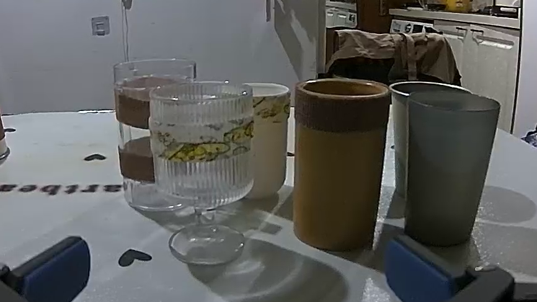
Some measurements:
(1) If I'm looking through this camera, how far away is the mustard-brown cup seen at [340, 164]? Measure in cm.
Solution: 32.0 cm.
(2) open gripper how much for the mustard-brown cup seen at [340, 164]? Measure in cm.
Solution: 6.6 cm.
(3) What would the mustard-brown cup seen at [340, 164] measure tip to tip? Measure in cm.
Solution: 13.7 cm.
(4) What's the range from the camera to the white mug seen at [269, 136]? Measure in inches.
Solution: 16.2 in.
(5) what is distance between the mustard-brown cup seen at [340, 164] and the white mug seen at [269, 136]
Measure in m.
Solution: 0.103 m.
